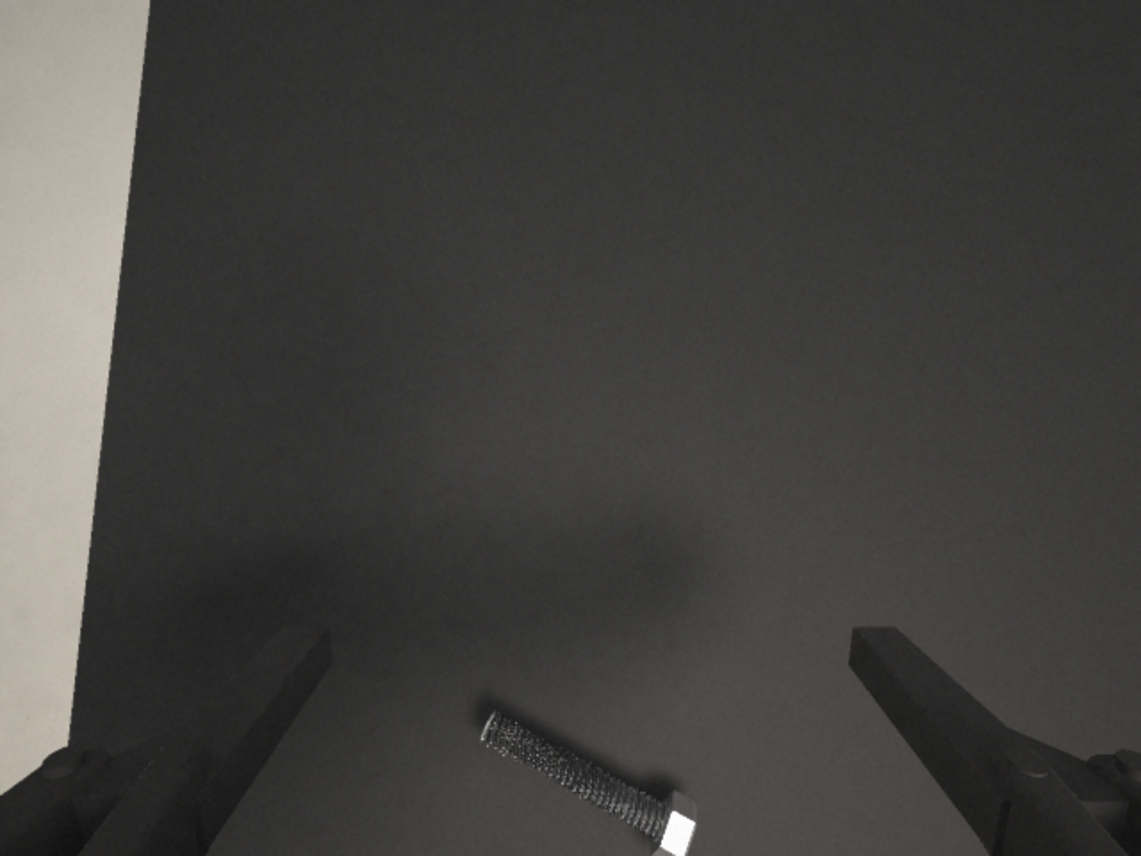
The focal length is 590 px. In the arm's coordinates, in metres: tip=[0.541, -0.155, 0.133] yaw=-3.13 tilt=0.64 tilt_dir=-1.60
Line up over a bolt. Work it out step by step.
Bolt: at (601, 789)
Going straight down, the gripper lands at: (575, 663)
Offset right in the picture ≈ 0.007 m
Offset up in the picture ≈ -0.034 m
Picture right, in the arm's axes = (cos(yaw), sin(yaw)) = (cos(-3.13), sin(-3.13)) = (-1.000, -0.012)
Picture up, in the arm's axes = (-sin(yaw), cos(yaw)) = (0.012, -1.000)
Move = offset right × picture right + offset up × picture up = 0.007 × (-1.000, -0.012) + (-0.034) × (0.012, -1.000) = (-0.007, 0.034) m
New position = tip + move = (0.541, -0.155) + (-0.007, 0.034) = (0.534, -0.121) m
Length of the move = √((-0.007)² + 0.034²) = 0.035 m
Lined up to begin with (within 0.02 m)? 0.035 ≥ 0.02, so no
